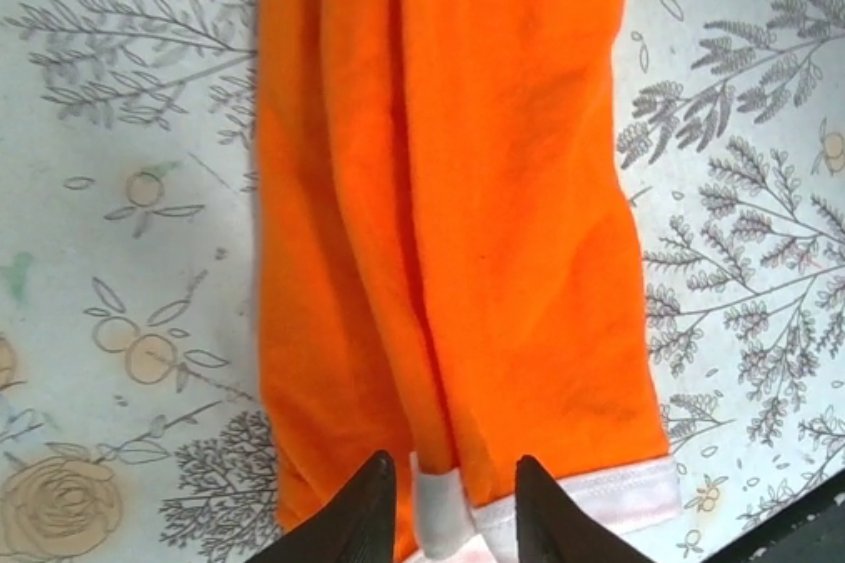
Left or right: which way must the jaws travel to line up with the floral cloth @ (15, 445)? Return JSON. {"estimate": "left"}
Along the approach direction, how far is the orange cloth @ (452, 312) past the fingertips, in centimeters? No need to be exact. Return JSON. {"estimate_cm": 4}
